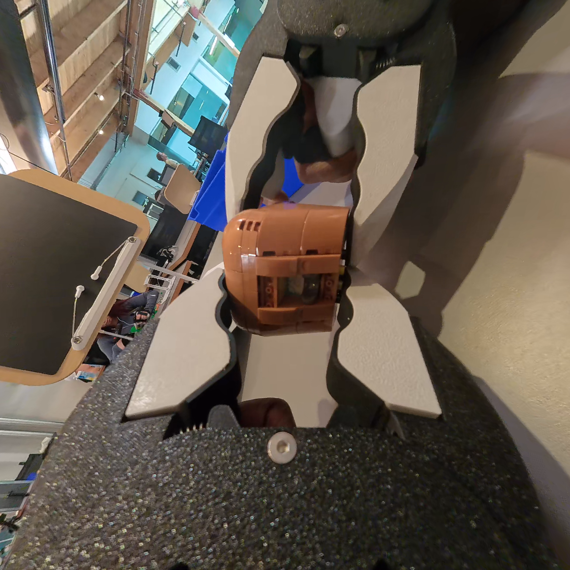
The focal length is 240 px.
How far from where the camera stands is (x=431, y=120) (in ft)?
0.338

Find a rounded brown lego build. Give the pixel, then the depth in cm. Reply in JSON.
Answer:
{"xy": [286, 246], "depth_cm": 9.9}

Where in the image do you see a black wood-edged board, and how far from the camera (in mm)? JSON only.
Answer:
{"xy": [61, 262], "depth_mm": 406}

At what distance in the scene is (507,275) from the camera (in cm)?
11.4

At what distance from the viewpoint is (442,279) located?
13.7cm

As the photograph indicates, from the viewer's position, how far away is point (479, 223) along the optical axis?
0.133 metres

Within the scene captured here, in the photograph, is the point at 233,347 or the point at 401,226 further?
the point at 401,226

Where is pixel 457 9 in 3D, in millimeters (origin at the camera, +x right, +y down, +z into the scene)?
(113, -180, 156)

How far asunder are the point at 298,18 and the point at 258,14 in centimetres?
717.7

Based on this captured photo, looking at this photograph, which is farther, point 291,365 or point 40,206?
point 40,206

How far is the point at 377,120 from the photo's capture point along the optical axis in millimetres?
108

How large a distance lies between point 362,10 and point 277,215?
0.103 meters

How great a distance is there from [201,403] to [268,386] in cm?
16.5

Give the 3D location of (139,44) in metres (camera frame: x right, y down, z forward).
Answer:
(-3.008, -4.976, 4.940)

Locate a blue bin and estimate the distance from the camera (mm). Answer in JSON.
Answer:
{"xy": [210, 206], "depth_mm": 375}

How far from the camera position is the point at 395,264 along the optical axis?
0.166 metres

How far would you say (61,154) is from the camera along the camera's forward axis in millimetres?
4864

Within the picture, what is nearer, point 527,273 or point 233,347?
point 233,347

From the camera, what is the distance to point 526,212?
11.8 centimetres

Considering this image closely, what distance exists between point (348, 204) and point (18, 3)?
5033mm
